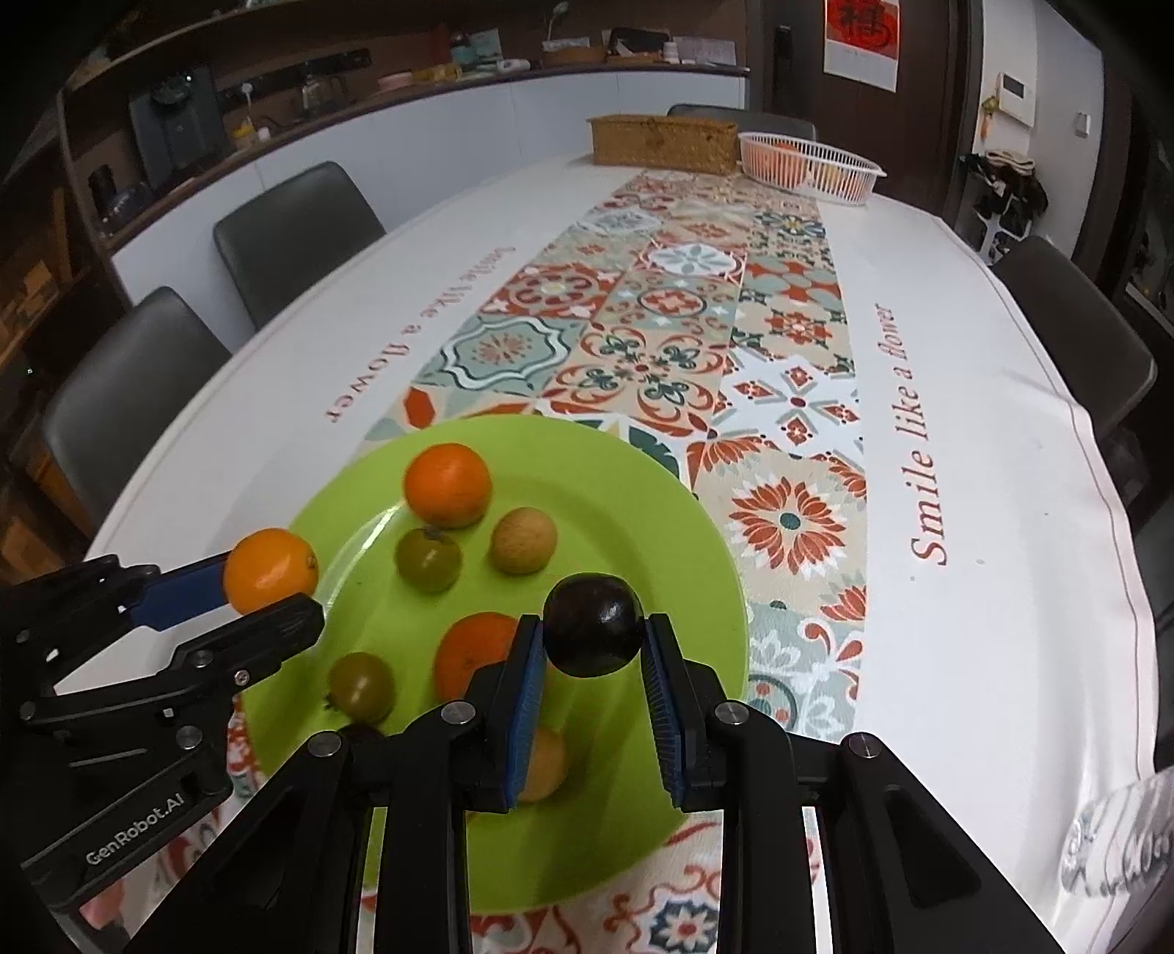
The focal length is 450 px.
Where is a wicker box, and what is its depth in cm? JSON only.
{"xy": [662, 141], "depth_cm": 59.5}
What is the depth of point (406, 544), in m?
0.180
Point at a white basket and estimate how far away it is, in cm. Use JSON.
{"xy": [811, 167], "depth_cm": 51.6}
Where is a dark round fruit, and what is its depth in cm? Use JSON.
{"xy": [595, 624], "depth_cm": 11.2}
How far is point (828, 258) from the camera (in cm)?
38.9
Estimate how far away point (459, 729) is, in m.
0.071
